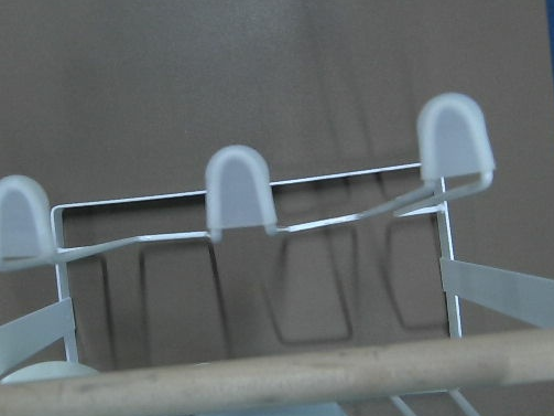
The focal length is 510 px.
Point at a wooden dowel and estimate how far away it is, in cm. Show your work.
Position in the image: (523, 356)
Edge pixels: (226, 361), (231, 410)
Span in pixels = sqrt((231 - 226)^2 + (410 - 361)^2) = 49 px
Actual span: about 1.2 cm
Distance = focal length * actual span / span in pixels = 510 * 1.2 / 49 = 12.5 cm
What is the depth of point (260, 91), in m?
0.304
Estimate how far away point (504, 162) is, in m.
0.297
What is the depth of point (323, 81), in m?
0.302
